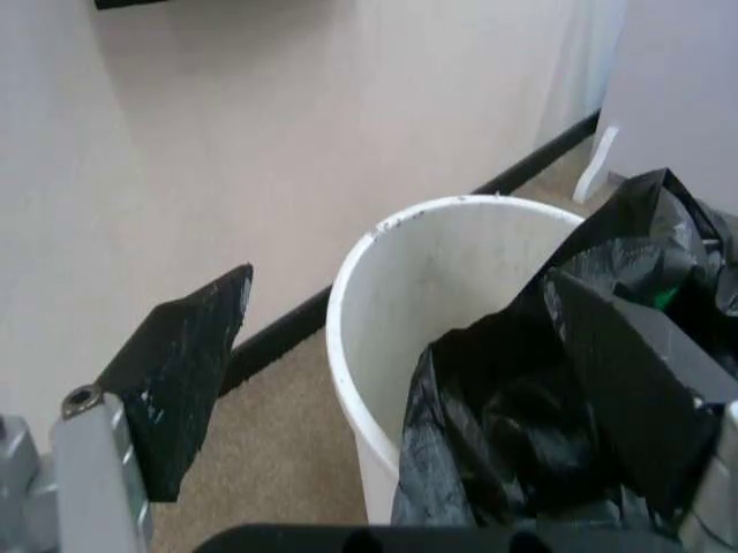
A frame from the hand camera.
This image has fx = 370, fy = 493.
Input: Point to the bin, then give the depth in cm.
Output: (451, 271), 37 cm
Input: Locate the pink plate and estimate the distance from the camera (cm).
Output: No pink plate in view.
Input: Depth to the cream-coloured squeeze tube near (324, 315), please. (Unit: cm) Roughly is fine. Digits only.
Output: No cream-coloured squeeze tube in this image.
